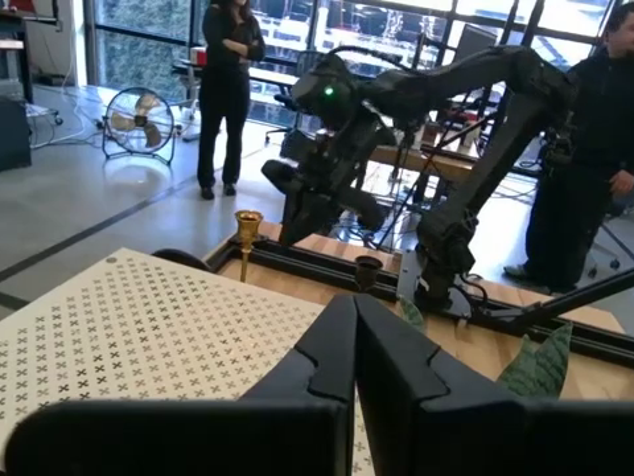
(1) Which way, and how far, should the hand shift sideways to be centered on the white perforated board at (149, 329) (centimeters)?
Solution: 14.6 cm left
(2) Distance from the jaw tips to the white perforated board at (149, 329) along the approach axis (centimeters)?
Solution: around 20.5 cm
